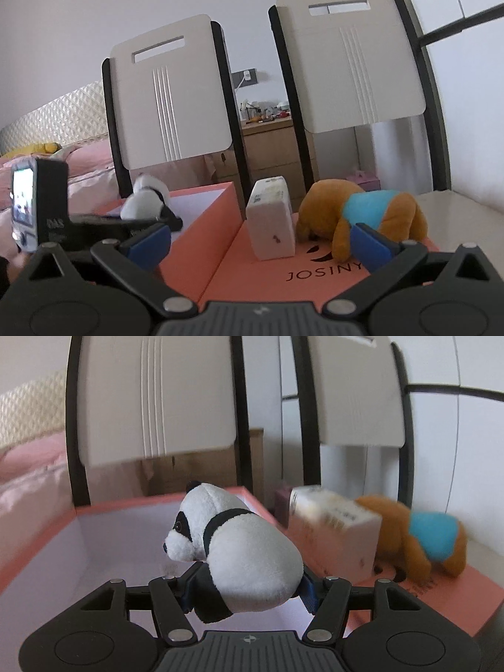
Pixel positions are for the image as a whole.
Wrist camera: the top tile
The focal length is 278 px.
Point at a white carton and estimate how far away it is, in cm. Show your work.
Location: (270, 224)
Endpoints: (246, 221), (291, 215)
Span in pixels = sqrt((291 - 246)^2 + (221 - 215)^2) = 45 px
Real span: about 6.0 cm
Depth = focal length * real span / span in pixels = 278 * 6.0 / 45 = 37.1 cm
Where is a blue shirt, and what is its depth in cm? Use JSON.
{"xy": [363, 213], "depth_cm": 31.4}
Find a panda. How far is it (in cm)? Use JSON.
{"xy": [148, 198], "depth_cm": 25.2}
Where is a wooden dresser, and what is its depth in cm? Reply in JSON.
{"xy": [270, 143], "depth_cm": 103.5}
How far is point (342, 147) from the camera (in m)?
1.435
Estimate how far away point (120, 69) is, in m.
0.608
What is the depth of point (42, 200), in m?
0.185
